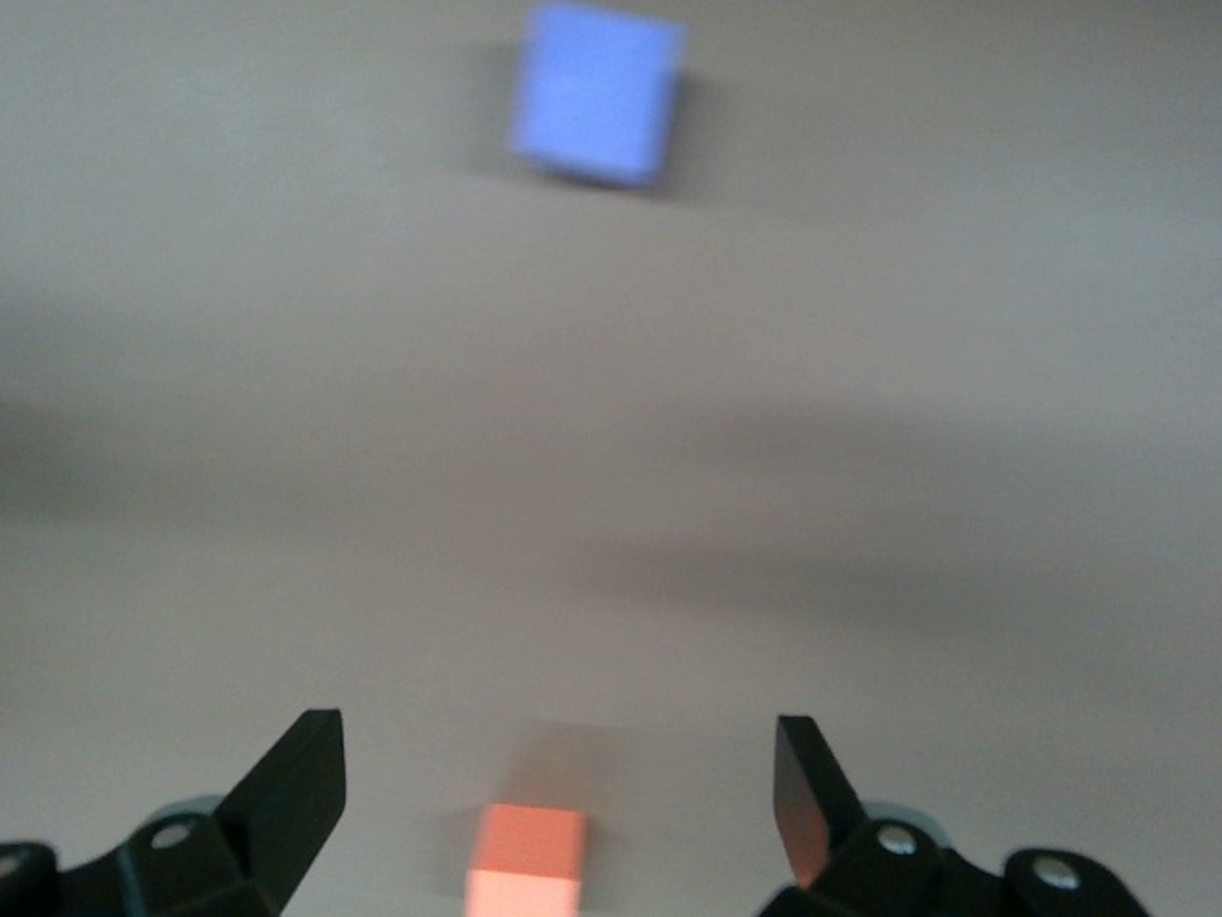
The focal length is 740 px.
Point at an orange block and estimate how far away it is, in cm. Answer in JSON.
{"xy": [524, 874], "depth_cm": 43.4}
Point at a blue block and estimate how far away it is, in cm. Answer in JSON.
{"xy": [600, 67], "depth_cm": 31.6}
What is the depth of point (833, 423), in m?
0.416
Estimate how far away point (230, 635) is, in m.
0.455
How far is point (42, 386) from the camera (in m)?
0.415
